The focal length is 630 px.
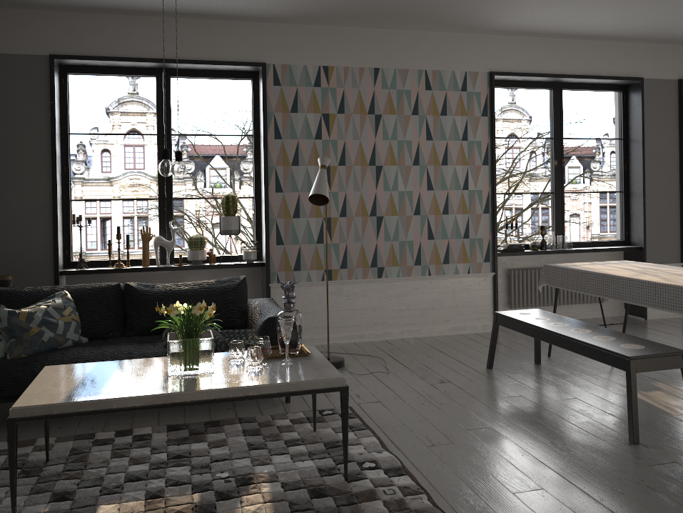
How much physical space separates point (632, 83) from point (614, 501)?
17.5ft

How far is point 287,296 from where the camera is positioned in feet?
11.4

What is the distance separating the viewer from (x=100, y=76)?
1334 inches

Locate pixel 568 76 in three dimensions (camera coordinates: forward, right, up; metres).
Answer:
(6.46, 2.37, 1.88)

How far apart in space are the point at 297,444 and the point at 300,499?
66 centimetres

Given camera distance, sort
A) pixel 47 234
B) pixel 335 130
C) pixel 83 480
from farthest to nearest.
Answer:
1. pixel 335 130
2. pixel 47 234
3. pixel 83 480

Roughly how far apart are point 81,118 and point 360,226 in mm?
32028

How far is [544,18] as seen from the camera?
5.68 metres

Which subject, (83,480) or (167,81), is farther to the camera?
(167,81)

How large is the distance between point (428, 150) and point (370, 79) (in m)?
0.90

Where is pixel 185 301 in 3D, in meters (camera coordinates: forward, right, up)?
(4.56, -1.12, -0.32)

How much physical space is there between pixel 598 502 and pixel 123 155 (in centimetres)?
3492

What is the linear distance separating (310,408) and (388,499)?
1.40 meters

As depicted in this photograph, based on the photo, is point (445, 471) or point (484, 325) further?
point (484, 325)

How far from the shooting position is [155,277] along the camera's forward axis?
5.88 m

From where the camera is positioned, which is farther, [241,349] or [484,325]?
[484,325]

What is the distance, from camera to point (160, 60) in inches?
214

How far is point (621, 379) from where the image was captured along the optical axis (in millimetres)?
4689

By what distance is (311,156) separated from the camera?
5.88 m

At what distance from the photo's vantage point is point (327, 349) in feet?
19.0

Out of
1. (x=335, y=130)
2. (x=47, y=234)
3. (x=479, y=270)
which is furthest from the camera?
(x=479, y=270)

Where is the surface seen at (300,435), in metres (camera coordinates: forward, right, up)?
(3.67, -0.23, -1.01)

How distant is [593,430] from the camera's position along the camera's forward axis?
3.69 m
